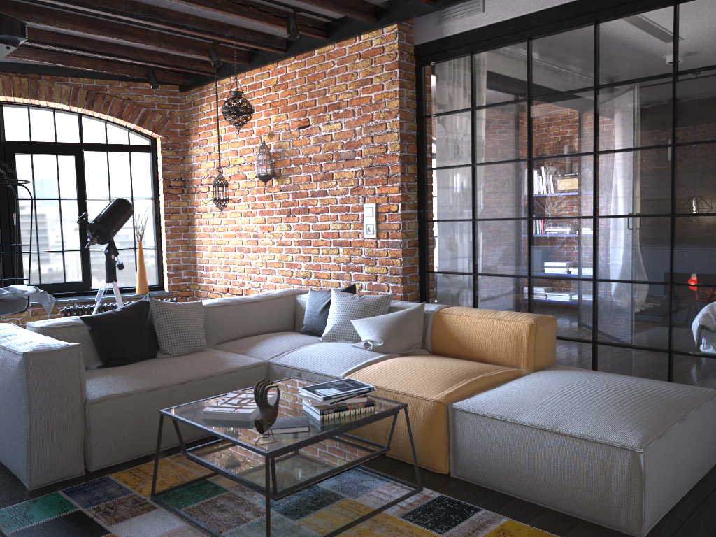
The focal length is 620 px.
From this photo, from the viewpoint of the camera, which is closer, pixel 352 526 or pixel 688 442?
pixel 352 526

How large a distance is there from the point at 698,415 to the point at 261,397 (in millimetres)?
1916

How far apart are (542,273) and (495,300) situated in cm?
40

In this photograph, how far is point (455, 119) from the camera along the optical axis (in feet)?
14.1

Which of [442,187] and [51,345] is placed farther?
[442,187]

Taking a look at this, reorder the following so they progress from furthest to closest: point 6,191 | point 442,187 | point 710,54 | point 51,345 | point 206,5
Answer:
point 6,191 > point 442,187 > point 206,5 > point 710,54 > point 51,345

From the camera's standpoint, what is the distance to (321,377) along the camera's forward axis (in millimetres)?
3458

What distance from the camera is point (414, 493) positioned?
2.66m

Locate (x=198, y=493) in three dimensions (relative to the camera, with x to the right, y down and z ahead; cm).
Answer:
(-71, 99, 276)

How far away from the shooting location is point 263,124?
548cm

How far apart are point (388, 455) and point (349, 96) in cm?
276

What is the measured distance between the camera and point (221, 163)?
6.00 metres

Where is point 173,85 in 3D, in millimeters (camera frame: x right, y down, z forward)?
(-1891, -1918, 6364)

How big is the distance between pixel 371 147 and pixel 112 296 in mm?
3233

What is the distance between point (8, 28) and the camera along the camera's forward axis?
321 cm

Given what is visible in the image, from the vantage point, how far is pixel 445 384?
3.07m

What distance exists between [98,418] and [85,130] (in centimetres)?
4191

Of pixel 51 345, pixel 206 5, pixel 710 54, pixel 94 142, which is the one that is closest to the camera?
pixel 51 345

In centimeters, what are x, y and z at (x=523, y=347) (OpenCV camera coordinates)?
(91, 42, 343)

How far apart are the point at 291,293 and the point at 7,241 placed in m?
3.08

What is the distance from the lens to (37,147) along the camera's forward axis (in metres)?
6.05

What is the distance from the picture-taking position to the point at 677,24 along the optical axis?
10.7 feet
